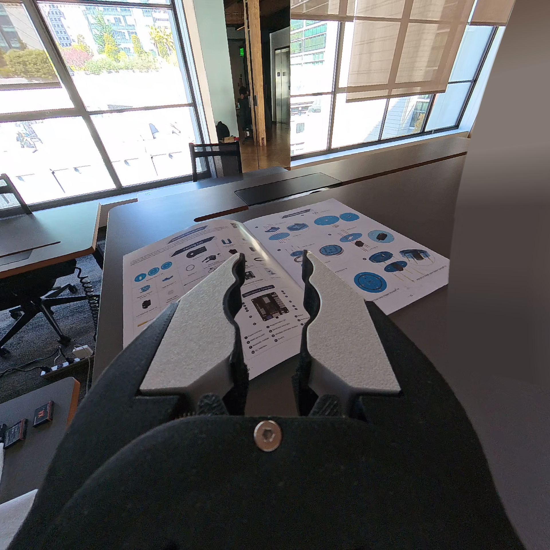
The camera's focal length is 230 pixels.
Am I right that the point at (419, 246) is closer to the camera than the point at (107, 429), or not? Nope.
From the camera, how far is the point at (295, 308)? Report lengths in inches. 9.8
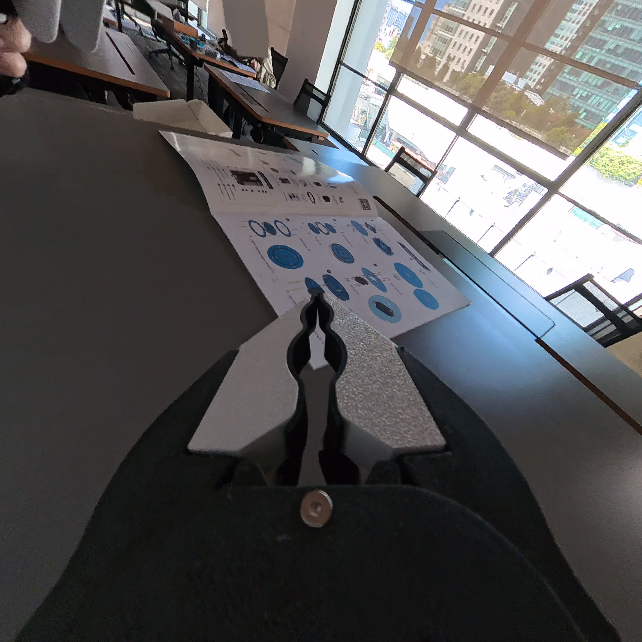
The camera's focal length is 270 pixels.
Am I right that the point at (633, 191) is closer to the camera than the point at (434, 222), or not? Nope.
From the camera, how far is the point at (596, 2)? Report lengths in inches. 86.1
